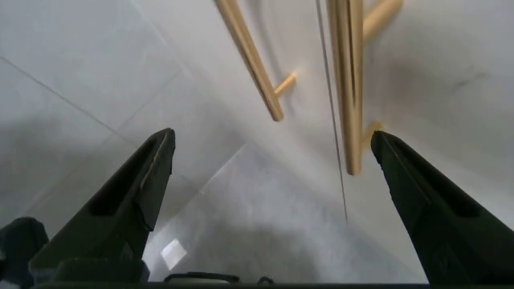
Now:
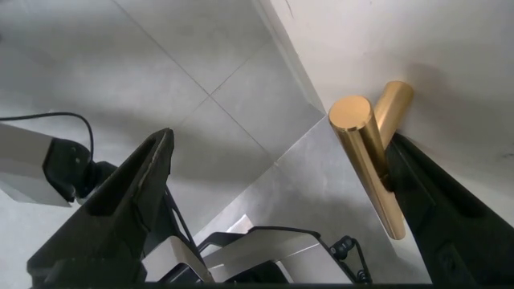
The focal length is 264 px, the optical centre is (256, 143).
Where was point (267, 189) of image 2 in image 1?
[192, 219]
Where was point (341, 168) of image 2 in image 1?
[265, 194]
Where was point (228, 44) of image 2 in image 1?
[131, 79]
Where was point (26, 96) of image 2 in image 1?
out of view
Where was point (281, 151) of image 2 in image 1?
[205, 178]
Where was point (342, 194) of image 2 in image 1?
[266, 221]
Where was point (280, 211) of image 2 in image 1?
[207, 243]
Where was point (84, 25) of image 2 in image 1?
out of view
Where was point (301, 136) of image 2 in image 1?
[226, 162]
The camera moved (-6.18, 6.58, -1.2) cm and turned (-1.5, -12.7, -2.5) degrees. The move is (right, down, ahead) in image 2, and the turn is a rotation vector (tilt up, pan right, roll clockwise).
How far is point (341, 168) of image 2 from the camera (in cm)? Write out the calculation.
Match in image 1: (265, 194)
Lens distortion: small
With the camera's turn undone = (265, 194) rotated by (1.5, 12.7, 2.5) degrees = (323, 190)
Parallax in y = 190 − 168 = 22 px
Pixels from centre = 190 − 143 = 47 px
Depth = (focal length × move down − pixels from centre × move ahead) ÷ parallax = (264 × 6.58 − 47 × (-1.2)) ÷ 22 = (1737.12 − (-56.4)) ÷ 22 = 1793.52 ÷ 22 = 81.5 cm
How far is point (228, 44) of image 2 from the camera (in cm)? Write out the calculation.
Match in image 1: (131, 79)
Lens distortion: small
With the camera's turn undone = (131, 79) rotated by (1.5, 12.7, 2.5) degrees = (199, 73)
Parallax in x = 199 − 228 = -29 px
Pixels from centre = 199 − 256 = -57 px
Depth = (focal length × move right − pixels from centre × move ahead) ÷ parallax = (264 × (-6.18) − (-57) × (-1.2)) ÷ (-29) = (-1631.52 − 68.4) ÷ (-29) = -1699.92 ÷ (-29) = 58.6 cm
